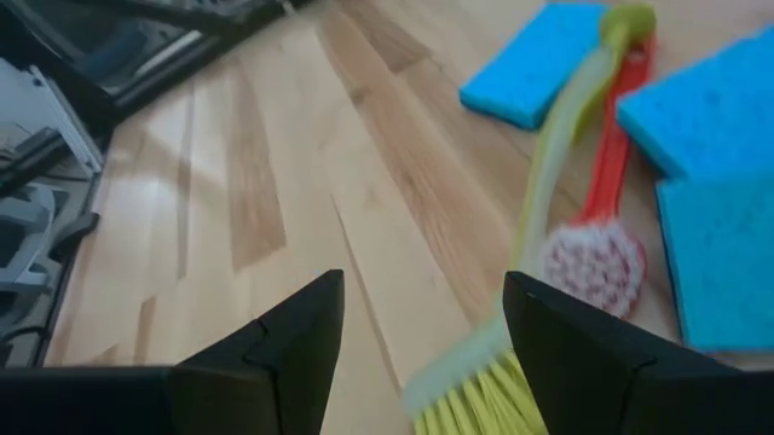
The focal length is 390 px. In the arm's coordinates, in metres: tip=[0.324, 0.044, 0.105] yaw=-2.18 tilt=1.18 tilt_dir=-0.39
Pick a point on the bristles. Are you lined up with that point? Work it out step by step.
Bristles: at (477, 389)
Spot straight below the gripper: (493, 368)
Error right in the picture ≈ -0.009 m
Error up in the picture ≈ -0.006 m
Picture right, in the arm's axes = (cos(yaw), sin(yaw)) = (cos(-2.18), sin(-2.18)) = (-0.572, -0.820)
Picture up, in the arm's axes = (-sin(yaw), cos(yaw)) = (0.820, -0.572)
Move = error right × picture right + error up × picture up = -0.009 × (-0.572, -0.820) + (-0.006) × (0.820, -0.572) = (0.000, 0.011) m
Target = tip + move = (0.324, 0.044) + (0.000, 0.011) = (0.324, 0.055) m
Length of the move = √(0.000² + 0.011²) = 0.011 m
Lined up (within 0.02 m)? 0.011 < 0.02, so yes
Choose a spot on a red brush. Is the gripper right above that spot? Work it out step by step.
Red brush: at (595, 253)
Spot straight below the gripper: (493, 368)
Error right in the picture ≈ 0.049 m
Error up in the picture ≈ 0.029 m
Picture right, in the arm's axes = (cos(yaw), sin(yaw)) = (cos(-2.18), sin(-2.18)) = (-0.572, -0.820)
Picture up, in the arm's axes = (-sin(yaw), cos(yaw)) = (0.820, -0.572)
Move = error right × picture right + error up × picture up = 0.049 × (-0.572, -0.820) + 0.029 × (0.820, -0.572) = (-0.004, -0.057) m
Target = tip + move = (0.324, 0.044) + (-0.004, -0.057) = (0.320, -0.013) m
Length of the move = √((-0.004)² + (-0.057)²) = 0.057 m
Lined up (within 0.02 m)? 0.057 ≥ 0.02, so no
